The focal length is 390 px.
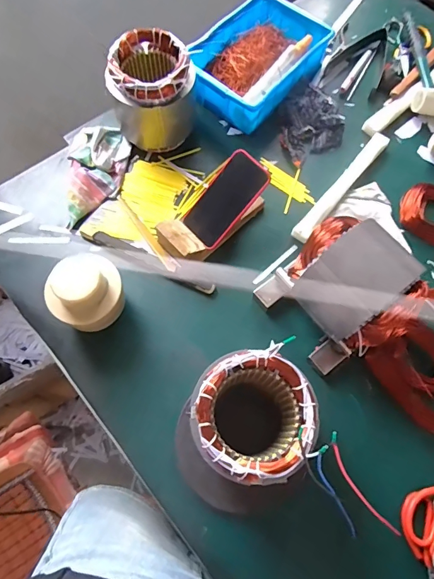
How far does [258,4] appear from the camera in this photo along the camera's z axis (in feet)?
2.838

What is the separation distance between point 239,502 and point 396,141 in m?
0.742

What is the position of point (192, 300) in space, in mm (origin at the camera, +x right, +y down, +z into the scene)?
(-42, 19, 672)

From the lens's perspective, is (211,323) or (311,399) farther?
(211,323)

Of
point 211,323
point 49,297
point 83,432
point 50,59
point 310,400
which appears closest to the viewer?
point 310,400

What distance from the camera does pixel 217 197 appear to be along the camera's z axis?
2.248 ft

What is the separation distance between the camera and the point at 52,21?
1.289m

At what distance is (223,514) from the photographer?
556mm

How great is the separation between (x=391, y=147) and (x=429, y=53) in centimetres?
28.6

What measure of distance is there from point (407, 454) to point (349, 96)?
28.27 inches

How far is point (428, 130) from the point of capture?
823mm

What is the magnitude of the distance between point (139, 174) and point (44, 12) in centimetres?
91.4

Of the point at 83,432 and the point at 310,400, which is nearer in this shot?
the point at 310,400

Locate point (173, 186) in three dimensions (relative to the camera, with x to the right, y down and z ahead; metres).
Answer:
(-0.084, -0.201, 0.759)

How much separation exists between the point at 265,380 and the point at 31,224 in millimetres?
507

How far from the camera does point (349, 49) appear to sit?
2.948ft

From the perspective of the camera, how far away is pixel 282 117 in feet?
2.676

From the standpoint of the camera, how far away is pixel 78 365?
61.9cm

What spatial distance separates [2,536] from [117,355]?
420mm

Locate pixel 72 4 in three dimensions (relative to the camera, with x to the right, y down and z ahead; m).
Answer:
(-0.478, -0.947, 1.294)

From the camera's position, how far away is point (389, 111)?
0.816 metres

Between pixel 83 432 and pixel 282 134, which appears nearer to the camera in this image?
pixel 282 134

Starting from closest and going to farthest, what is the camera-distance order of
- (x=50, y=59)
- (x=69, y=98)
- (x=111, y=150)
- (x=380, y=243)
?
1. (x=380, y=243)
2. (x=111, y=150)
3. (x=50, y=59)
4. (x=69, y=98)
